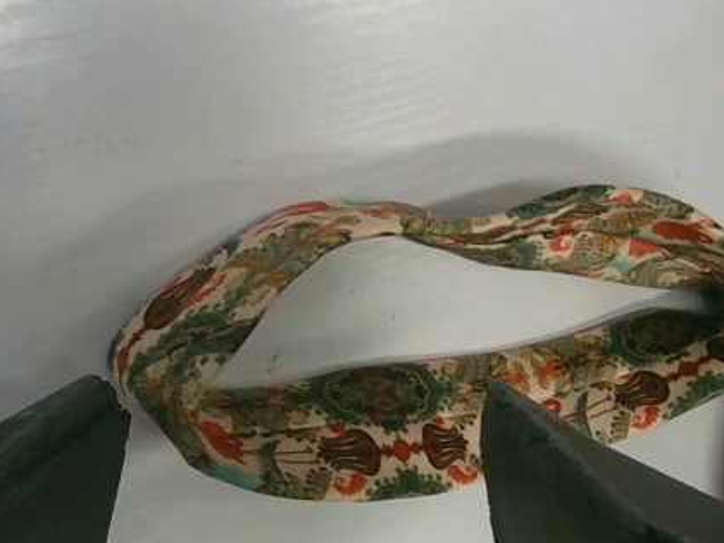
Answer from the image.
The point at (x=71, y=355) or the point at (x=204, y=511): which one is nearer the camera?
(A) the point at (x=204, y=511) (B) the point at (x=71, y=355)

(B) the point at (x=71, y=355)

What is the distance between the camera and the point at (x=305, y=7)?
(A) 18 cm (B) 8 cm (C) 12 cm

(A) 18 cm

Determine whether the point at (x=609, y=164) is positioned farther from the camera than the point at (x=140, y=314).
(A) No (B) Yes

(B) Yes

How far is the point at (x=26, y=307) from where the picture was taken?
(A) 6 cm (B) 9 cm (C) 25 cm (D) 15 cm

(D) 15 cm

